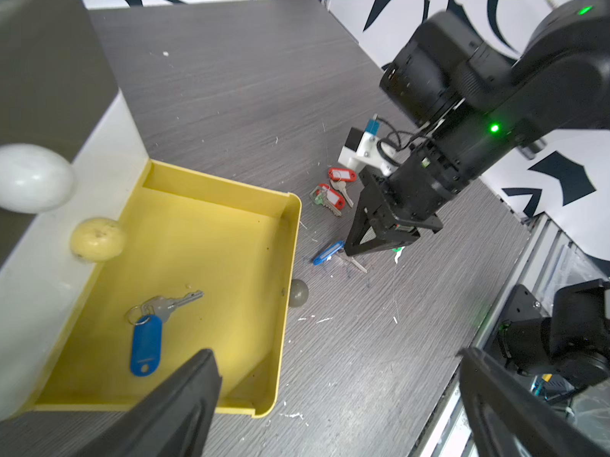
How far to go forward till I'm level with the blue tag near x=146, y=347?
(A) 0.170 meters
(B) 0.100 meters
B
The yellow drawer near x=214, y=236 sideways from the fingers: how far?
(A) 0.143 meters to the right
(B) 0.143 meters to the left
B
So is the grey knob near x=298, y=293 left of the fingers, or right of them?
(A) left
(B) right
A
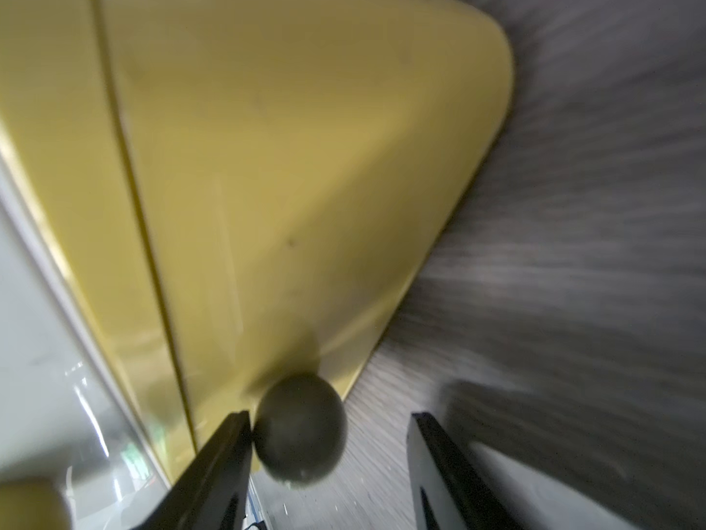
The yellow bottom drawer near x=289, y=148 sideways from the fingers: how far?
0.007 meters to the left
